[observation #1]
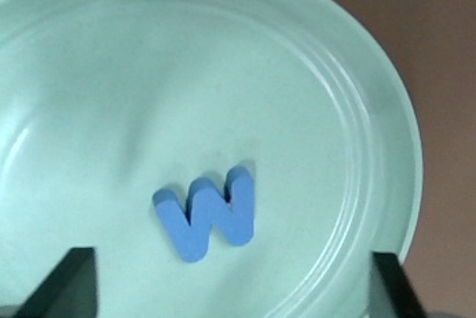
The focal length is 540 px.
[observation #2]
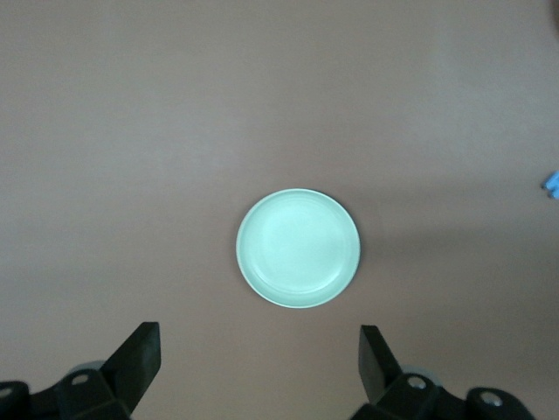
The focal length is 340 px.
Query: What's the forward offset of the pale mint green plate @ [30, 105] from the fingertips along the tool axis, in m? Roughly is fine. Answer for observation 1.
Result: 0.02 m.
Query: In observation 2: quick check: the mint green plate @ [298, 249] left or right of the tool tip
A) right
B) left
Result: A
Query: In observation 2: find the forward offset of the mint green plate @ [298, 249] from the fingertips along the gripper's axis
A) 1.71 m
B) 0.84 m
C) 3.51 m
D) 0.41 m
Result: D
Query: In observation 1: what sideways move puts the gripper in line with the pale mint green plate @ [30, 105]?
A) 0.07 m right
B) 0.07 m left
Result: B
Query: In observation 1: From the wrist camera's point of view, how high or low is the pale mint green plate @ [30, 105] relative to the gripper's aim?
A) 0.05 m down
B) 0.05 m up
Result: B
